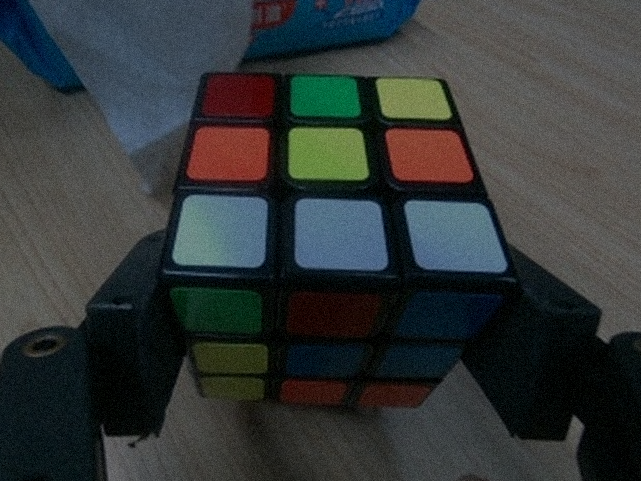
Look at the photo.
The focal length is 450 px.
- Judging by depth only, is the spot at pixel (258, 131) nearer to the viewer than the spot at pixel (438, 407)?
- Yep
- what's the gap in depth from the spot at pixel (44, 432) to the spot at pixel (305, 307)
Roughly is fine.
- Approximately 2 cm
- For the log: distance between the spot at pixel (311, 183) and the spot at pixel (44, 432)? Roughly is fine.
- Approximately 5 cm
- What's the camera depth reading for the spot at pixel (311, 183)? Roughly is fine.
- Approximately 7 cm
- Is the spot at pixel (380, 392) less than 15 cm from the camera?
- Yep
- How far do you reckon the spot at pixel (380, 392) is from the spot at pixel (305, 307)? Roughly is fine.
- Approximately 4 cm
